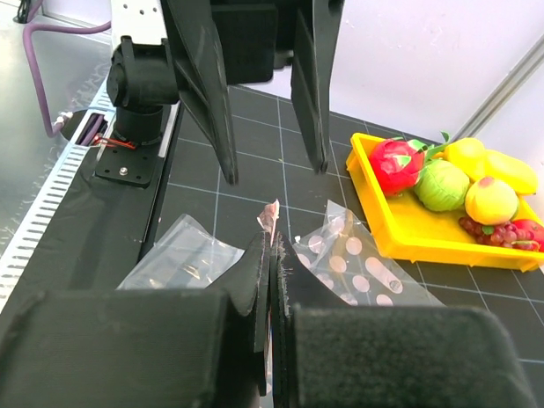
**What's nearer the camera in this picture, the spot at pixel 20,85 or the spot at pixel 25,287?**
The spot at pixel 25,287

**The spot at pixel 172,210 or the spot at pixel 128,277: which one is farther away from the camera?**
The spot at pixel 172,210

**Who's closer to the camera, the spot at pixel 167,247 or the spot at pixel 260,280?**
The spot at pixel 260,280

